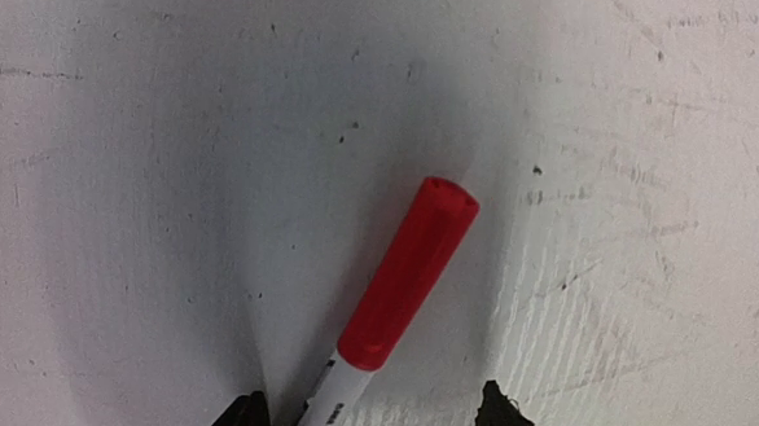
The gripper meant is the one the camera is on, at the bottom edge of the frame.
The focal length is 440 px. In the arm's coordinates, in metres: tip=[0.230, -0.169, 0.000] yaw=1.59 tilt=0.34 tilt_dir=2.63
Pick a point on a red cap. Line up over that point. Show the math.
Red cap: pixel (441, 216)
Going straight down, the gripper lands at: (372, 397)
Gap right in the image ≈ 0.014 m
Gap up in the image ≈ 0.047 m
Image right, in the arm's axes = (cos(yaw), sin(yaw)) = (cos(1.59), sin(1.59)) = (-0.019, 1.000)
Image up, in the arm's axes = (-sin(yaw), cos(yaw)) = (-1.000, -0.019)
Move = gap right · image right + gap up · image up = 0.014 · (-0.019, 1.000) + 0.047 · (-1.000, -0.019) = (-0.047, 0.013) m
New position = tip + move = (0.230, -0.169) + (-0.047, 0.013) = (0.183, -0.156) m
Distance to move = √((-0.047)² + 0.013²) = 0.049 m
Lined up to begin with (within 0.02 m)? 0.049 ≥ 0.02, so no
